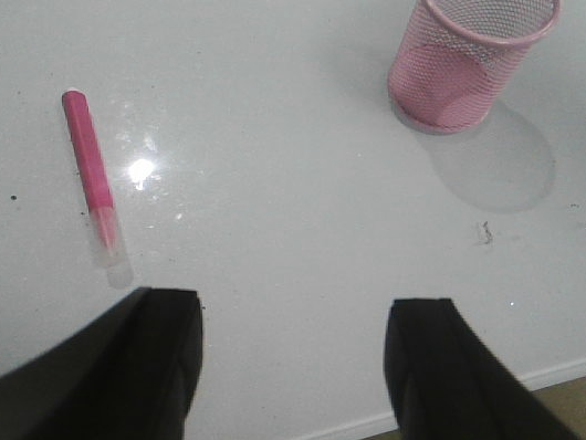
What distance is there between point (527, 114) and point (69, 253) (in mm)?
343

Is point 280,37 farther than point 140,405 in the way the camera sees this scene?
Yes

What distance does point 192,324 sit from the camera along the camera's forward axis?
10.6cm

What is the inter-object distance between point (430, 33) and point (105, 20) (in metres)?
0.252

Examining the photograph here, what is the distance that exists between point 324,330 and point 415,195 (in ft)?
0.381

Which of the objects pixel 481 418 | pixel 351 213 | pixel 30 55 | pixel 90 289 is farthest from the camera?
pixel 30 55

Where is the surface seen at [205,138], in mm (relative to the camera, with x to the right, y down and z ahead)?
(-63, -58, 386)

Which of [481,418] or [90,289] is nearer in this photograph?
[481,418]

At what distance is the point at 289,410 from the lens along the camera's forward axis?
12.40 inches

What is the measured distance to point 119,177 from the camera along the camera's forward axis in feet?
1.209

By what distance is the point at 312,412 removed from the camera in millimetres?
315

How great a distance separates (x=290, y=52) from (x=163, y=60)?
3.84 inches

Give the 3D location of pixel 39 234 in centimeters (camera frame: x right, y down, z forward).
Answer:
(-16.0, 0.9, 34.8)

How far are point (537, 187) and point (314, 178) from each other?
0.161m

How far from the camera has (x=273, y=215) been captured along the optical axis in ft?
1.196

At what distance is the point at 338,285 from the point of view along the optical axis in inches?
13.67

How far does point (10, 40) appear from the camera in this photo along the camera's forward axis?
1.345 feet

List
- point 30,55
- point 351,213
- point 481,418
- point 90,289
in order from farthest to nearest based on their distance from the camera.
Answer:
point 30,55 → point 351,213 → point 90,289 → point 481,418

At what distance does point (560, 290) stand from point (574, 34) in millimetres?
230

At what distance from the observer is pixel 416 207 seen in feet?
1.227

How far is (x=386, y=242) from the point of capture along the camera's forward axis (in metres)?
0.362

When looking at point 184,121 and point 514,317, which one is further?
point 184,121

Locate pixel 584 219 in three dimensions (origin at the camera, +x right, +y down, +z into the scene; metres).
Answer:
(0.204, 0.000, 0.379)
